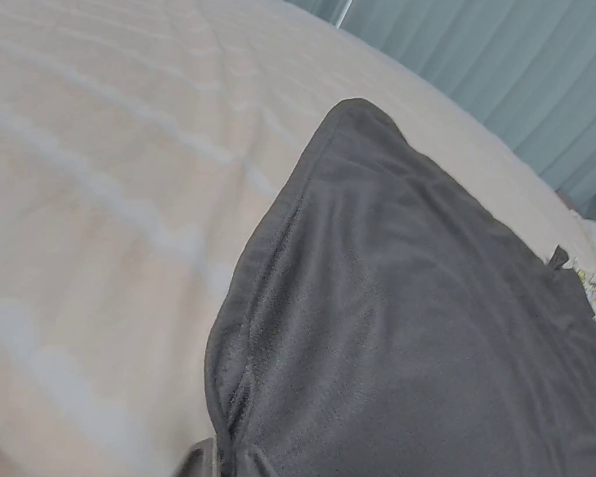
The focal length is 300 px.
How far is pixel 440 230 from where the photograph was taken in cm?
23.7

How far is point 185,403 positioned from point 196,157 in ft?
0.468

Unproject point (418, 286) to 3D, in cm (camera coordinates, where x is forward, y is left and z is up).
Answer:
(18.1, -7.3, -2.7)

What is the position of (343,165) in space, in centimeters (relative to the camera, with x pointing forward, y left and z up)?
(23.1, -3.4, 5.5)

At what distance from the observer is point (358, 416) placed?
11.3 centimetres

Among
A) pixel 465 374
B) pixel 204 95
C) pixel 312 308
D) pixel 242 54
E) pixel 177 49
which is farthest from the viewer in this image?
pixel 242 54

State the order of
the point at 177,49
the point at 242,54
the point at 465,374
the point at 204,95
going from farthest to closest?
the point at 242,54 > the point at 177,49 > the point at 204,95 > the point at 465,374

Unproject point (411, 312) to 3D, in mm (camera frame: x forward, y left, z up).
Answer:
(165, -64, -39)

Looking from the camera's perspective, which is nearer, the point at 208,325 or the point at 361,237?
the point at 208,325

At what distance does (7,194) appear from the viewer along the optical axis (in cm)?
10.3

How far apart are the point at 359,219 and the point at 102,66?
0.808 feet

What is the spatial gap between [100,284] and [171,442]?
0.067 meters

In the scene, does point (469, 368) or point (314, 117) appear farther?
point (314, 117)

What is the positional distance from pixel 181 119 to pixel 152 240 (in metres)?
0.115

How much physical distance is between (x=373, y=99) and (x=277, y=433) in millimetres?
487

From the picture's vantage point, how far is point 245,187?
0.179 meters

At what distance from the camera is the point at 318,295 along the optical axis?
0.466ft

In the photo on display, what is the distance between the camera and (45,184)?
0.383 ft

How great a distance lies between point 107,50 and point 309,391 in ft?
1.108

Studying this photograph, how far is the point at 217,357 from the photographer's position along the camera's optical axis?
3.98 inches

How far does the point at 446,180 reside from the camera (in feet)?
0.954

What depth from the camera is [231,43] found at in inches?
14.74

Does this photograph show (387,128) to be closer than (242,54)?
Yes
